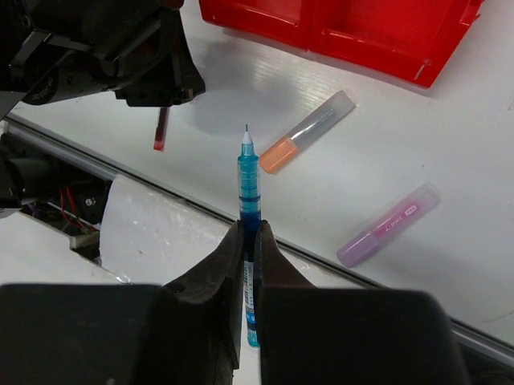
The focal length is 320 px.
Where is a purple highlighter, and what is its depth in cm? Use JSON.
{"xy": [423, 200], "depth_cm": 32.0}
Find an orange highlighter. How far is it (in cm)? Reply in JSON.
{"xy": [340, 104], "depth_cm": 32.9}
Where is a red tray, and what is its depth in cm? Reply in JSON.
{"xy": [405, 39], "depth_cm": 30.7}
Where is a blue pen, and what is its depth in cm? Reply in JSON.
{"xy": [249, 160], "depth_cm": 13.0}
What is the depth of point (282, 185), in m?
0.37
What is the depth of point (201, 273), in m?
0.09
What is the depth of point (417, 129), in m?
0.32
